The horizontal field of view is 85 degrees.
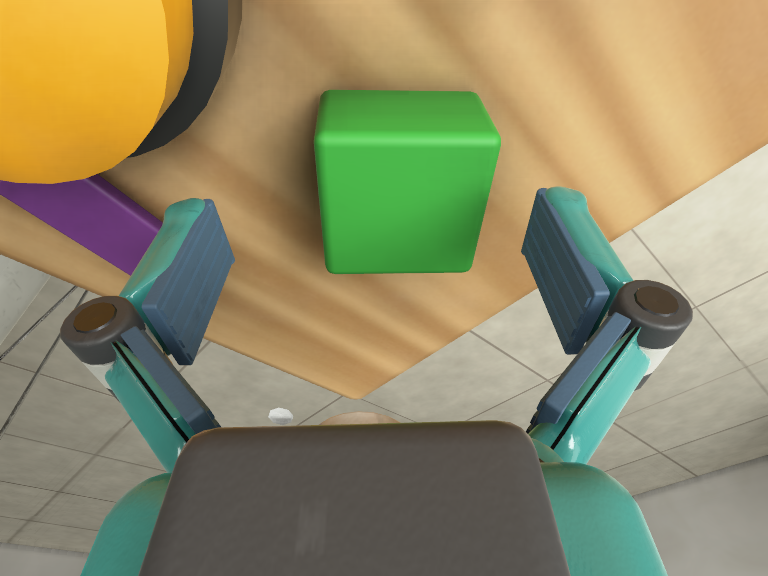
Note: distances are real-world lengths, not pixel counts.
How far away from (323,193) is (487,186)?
0.056 metres

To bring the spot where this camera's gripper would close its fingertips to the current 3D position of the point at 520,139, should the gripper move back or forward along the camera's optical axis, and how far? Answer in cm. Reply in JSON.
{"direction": "forward", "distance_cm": 3.9}

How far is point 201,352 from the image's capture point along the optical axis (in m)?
1.529

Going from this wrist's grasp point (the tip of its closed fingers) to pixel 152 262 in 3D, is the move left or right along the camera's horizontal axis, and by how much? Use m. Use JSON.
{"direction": "left", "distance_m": 0.055}

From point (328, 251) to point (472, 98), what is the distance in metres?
0.076

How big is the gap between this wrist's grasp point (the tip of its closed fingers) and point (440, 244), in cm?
3.5

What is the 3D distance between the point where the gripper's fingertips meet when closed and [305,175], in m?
0.062

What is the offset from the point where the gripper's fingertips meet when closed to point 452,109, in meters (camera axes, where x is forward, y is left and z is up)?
(0.009, -0.026, 0.040)

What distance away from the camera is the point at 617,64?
155mm

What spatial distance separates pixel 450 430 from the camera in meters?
0.037

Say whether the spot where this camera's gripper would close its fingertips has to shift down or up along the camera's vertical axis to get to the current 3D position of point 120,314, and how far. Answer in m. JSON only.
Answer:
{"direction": "down", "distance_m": 0.026}

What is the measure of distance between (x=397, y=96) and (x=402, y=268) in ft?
0.207

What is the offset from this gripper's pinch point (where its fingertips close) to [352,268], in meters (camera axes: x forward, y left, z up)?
(0.032, 0.010, -0.013)

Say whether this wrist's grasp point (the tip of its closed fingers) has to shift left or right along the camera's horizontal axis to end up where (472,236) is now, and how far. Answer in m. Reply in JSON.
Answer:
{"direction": "right", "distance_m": 0.036}

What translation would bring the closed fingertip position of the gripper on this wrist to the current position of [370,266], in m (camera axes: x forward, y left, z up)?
(0.031, 0.003, -0.012)

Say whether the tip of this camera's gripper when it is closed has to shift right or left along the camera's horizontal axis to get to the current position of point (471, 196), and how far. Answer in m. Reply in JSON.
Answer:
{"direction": "right", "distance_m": 0.033}

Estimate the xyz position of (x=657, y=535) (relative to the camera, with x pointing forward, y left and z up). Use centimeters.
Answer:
(271.4, -176.0, -159.3)

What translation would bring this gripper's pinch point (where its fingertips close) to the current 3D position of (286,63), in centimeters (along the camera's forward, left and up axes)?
(1.5, 3.2, 5.9)

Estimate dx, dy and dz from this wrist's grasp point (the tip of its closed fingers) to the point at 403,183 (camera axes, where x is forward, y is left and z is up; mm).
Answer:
(6, -9, 14)

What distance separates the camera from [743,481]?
253.0 centimetres
